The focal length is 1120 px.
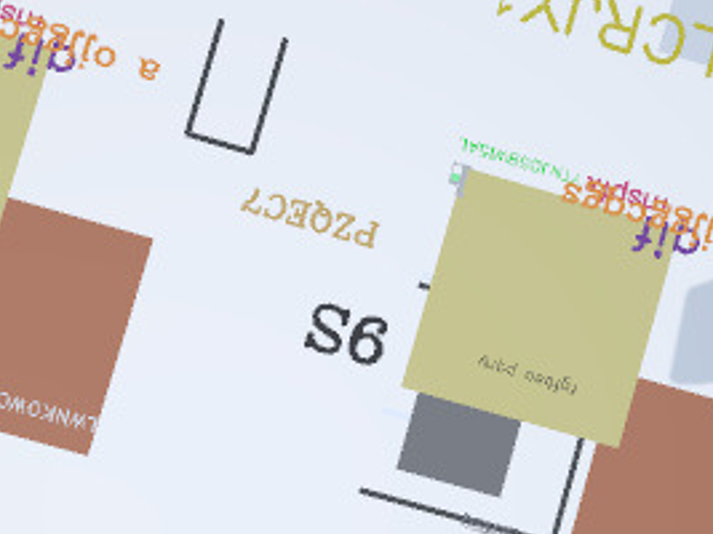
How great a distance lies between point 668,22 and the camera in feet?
0.684

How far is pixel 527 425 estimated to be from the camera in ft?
0.664

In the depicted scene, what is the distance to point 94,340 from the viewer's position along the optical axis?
0.694ft

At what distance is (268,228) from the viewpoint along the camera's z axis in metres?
0.211

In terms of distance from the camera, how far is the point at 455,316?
0.675ft

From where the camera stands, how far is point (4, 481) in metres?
0.210

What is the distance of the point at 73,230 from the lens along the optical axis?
0.703ft

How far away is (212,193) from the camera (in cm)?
21.3

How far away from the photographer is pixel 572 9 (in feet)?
0.690
